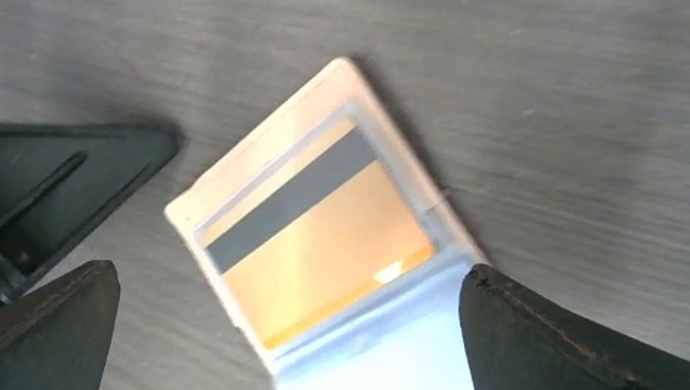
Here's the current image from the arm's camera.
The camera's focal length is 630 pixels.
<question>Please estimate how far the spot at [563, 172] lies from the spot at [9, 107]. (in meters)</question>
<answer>0.263 m</answer>
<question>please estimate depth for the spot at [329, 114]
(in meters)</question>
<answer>0.218 m</answer>
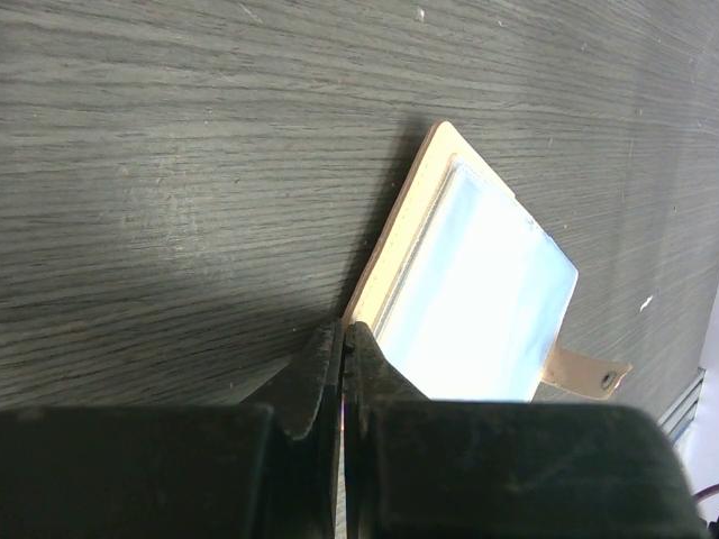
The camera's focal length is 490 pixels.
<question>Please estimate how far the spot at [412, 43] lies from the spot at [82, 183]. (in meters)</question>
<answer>0.105 m</answer>
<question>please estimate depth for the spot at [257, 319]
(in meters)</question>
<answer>0.132 m</answer>
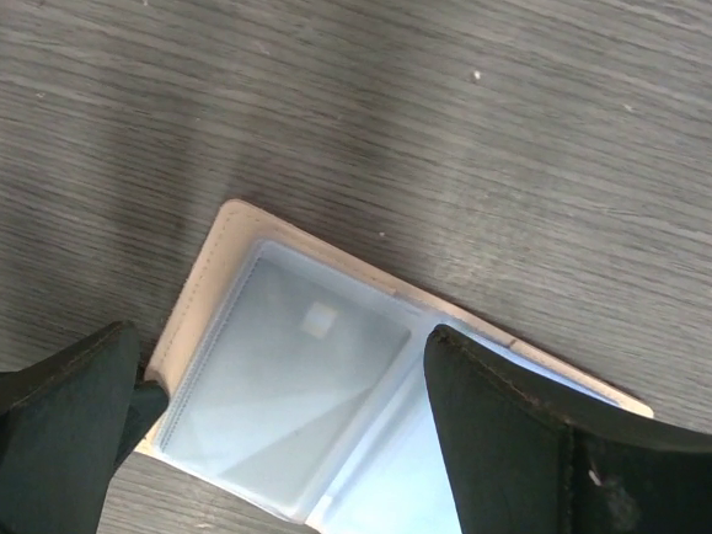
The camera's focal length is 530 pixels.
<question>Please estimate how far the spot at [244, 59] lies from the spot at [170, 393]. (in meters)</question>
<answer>0.114 m</answer>
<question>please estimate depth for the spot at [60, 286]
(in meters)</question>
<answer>0.168 m</answer>
